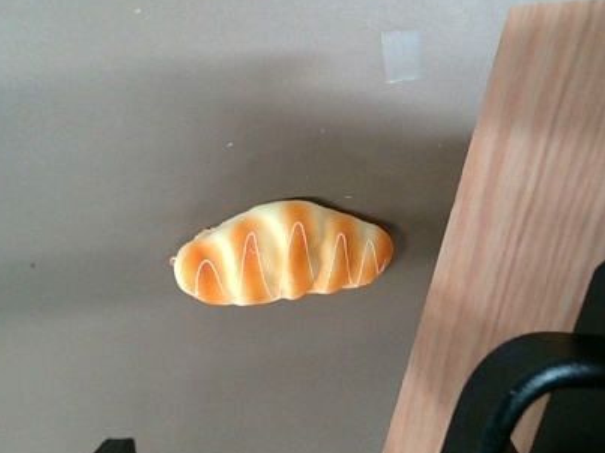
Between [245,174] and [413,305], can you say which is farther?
[413,305]

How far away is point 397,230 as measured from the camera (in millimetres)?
393

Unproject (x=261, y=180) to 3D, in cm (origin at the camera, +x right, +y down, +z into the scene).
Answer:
(-2.5, -2.9, 36.9)

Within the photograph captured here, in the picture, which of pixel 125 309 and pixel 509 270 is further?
pixel 125 309

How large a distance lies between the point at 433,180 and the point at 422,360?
20.1cm

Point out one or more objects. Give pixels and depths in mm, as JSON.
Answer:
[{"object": "handle", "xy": [493, 450], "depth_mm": 119}, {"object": "striped orange bread roll", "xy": [284, 254], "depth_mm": 347}]

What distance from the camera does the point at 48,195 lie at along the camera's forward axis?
0.351 meters

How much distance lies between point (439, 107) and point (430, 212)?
2.78 inches

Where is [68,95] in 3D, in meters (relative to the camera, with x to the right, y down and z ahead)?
(-0.131, -0.074, 0.337)

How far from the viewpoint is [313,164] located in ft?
1.217

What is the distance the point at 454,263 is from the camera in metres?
0.197

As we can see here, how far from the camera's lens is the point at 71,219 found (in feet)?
1.170

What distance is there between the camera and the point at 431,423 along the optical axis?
197mm

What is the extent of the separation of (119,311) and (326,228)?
0.143 m

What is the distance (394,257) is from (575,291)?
0.255 m

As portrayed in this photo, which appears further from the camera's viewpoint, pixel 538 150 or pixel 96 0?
pixel 96 0

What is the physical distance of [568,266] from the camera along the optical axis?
0.484ft

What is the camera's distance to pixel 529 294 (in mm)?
159
